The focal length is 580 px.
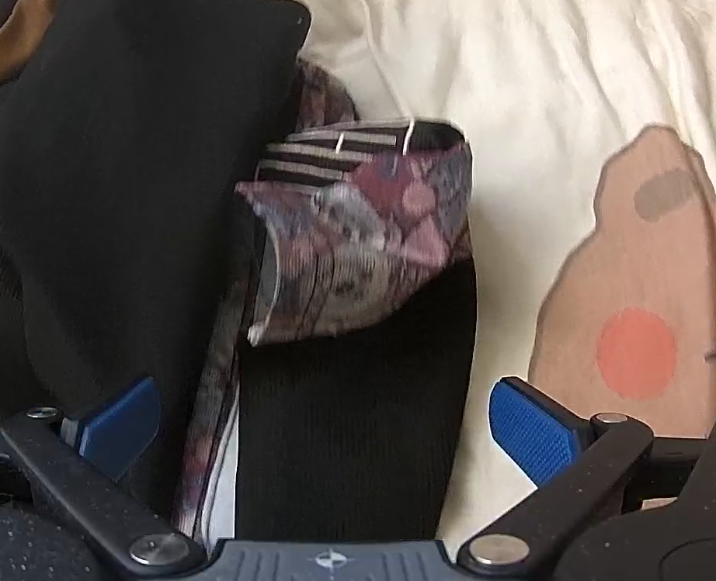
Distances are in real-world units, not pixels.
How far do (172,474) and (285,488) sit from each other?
51 millimetres

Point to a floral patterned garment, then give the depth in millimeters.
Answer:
(363,216), 201 millimeters

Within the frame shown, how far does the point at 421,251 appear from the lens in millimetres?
212

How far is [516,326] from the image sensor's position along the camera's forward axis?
259mm

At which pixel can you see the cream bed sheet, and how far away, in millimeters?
(573, 29), 289 millimeters

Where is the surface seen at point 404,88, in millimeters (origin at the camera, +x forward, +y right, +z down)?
(321, 28, -117)

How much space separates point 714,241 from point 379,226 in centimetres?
15.7

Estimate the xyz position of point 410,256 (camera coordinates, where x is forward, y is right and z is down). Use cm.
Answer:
(21.0, 1.9, -1.2)

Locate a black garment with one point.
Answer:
(92, 185)

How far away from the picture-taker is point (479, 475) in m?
0.243

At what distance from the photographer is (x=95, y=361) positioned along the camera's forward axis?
0.237 metres

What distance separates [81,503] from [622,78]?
30.5 cm

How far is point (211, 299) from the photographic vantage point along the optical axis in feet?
0.809

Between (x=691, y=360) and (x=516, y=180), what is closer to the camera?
(x=691, y=360)

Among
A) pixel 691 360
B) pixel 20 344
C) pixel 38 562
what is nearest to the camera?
pixel 38 562

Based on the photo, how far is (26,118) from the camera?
0.245 m

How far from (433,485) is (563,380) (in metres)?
0.073

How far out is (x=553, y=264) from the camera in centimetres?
26.0

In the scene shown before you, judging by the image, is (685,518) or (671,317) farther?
(671,317)

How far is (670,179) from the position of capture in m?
0.245
